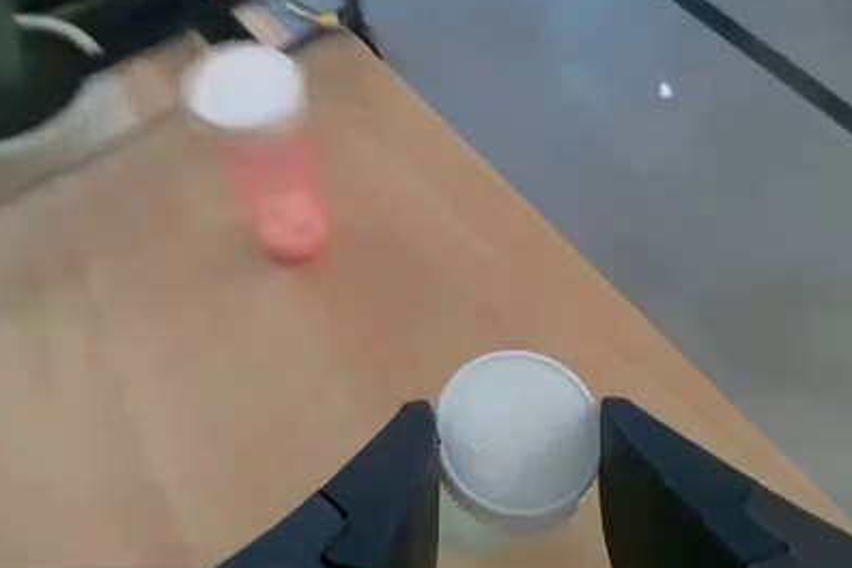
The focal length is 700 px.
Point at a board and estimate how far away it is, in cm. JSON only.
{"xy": [76, 396], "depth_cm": 18.7}
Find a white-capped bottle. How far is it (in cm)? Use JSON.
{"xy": [510, 433], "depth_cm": 10.4}
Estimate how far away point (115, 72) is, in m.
0.402
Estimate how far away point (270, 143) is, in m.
0.164
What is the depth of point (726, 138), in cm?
150.7
